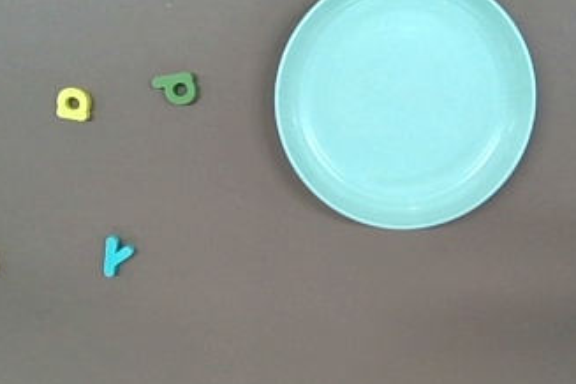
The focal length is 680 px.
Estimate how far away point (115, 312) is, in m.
0.587
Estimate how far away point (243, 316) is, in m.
0.585
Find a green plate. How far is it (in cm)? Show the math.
Position in the image: (407, 99)
Edges: (273, 98), (536, 98)
Span in the image = 536 − 273 = 263 px
Actual span ≈ 20.0 cm
Distance from the camera = focal length × actual span ÷ span in the image = 680 × 20.0 ÷ 263 = 51.7 cm
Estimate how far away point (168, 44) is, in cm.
53.6
